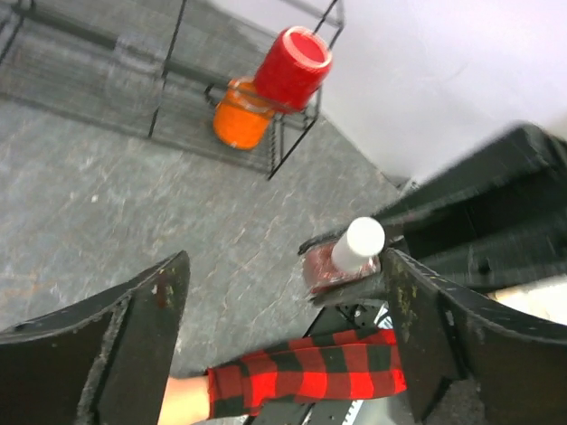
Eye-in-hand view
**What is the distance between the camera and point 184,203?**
54.6 cm

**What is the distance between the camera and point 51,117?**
51.1 cm

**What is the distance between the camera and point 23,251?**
42.4 cm

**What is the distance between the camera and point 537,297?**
70.1 cm

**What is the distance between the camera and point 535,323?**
7.1 cm

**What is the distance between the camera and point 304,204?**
65.4 cm

